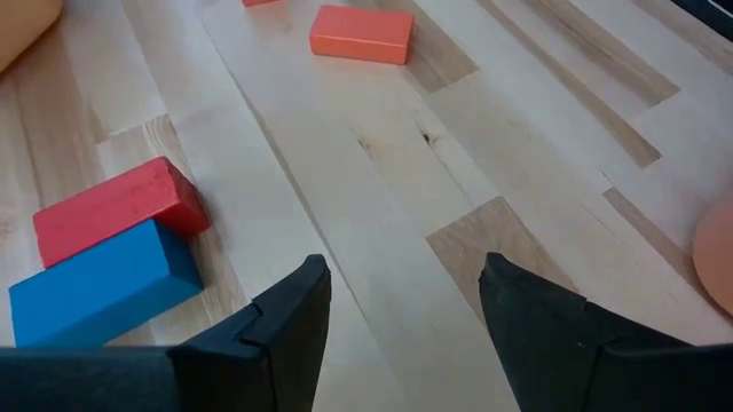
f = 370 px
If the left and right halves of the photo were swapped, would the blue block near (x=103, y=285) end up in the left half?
No
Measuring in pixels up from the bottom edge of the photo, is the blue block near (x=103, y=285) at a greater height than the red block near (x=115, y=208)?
No
